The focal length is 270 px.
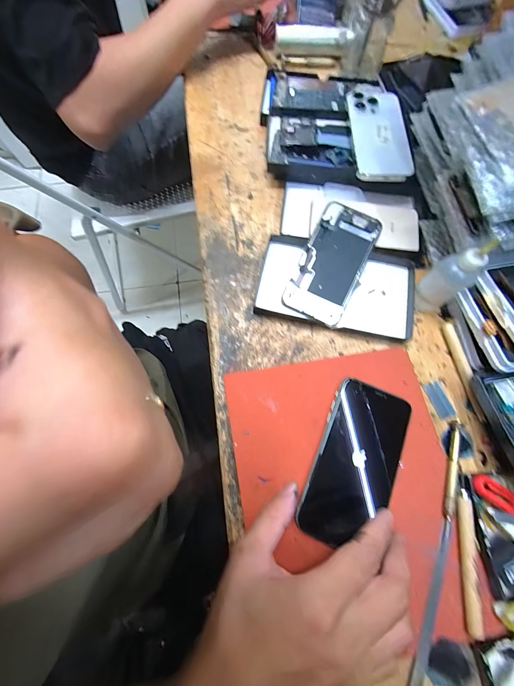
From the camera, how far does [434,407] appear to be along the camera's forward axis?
0.950ft

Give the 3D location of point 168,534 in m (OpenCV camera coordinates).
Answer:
(-0.117, 0.254, 0.364)

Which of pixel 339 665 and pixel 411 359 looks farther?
pixel 411 359

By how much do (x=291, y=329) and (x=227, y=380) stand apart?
91 mm

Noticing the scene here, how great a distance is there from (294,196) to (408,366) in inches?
10.07

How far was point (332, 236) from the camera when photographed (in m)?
0.324

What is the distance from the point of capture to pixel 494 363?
262mm

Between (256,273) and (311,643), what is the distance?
309 millimetres

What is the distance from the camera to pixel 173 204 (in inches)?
28.82

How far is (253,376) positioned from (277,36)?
21.72 inches

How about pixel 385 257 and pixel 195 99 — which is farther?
pixel 195 99

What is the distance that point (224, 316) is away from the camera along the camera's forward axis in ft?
1.023

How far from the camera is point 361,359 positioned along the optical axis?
0.296 m

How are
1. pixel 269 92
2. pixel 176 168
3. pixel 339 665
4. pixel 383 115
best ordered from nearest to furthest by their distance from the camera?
pixel 339 665, pixel 383 115, pixel 269 92, pixel 176 168

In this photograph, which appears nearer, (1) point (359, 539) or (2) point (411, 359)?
(1) point (359, 539)

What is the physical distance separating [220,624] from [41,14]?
0.629 m

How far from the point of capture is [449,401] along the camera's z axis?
29.1 centimetres

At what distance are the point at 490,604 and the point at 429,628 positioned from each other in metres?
0.058

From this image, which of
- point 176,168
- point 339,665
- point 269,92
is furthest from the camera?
point 176,168

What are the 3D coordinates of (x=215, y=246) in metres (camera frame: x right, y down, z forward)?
(-0.052, -0.120, 0.342)

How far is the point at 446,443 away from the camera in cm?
27.8

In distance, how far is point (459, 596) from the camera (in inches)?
9.18

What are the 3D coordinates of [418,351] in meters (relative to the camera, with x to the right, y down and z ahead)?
(0.181, 0.010, 0.308)
